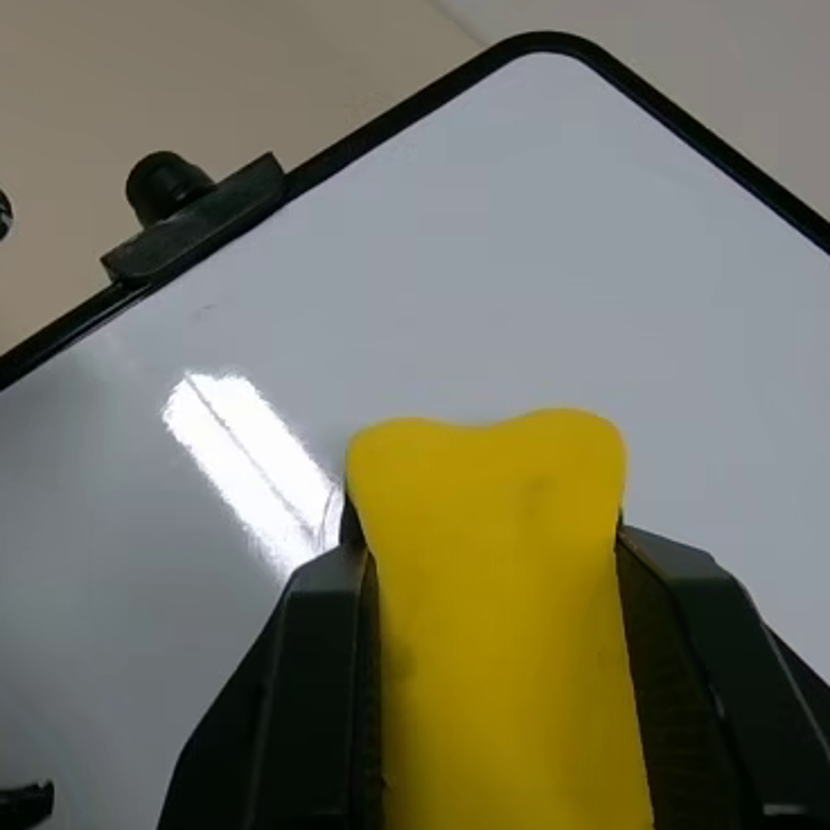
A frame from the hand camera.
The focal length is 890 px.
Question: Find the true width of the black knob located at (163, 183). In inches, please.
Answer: 0.5 inches

